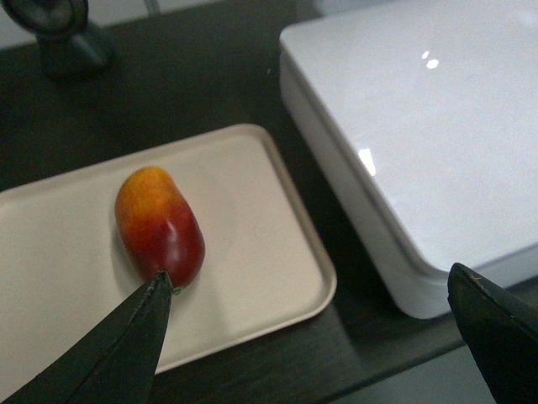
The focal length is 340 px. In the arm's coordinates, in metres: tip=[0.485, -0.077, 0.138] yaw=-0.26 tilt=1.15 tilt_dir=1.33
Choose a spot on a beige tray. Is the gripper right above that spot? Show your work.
Beige tray: at (266, 278)
Spot straight below the gripper: (306, 378)
Offset right in the image ≈ -0.028 m
Offset up in the image ≈ 0.074 m
Image right, in the arm's axes = (cos(yaw), sin(yaw)) = (cos(-0.26), sin(-0.26)) = (0.966, -0.257)
Image up, in the arm's axes = (-sin(yaw), cos(yaw)) = (0.257, 0.966)
Move = offset right · image right + offset up · image up = -0.028 · (0.966, -0.257) + 0.074 · (0.257, 0.966) = (-0.008, 0.079) m
Target = tip + move = (0.485, -0.077) + (-0.008, 0.079) = (0.477, 0.002) m
Distance to move = √((-0.008)² + 0.079²) = 0.079 m
Lined up (within 0.02 m)? 0.079 ≥ 0.02, so no
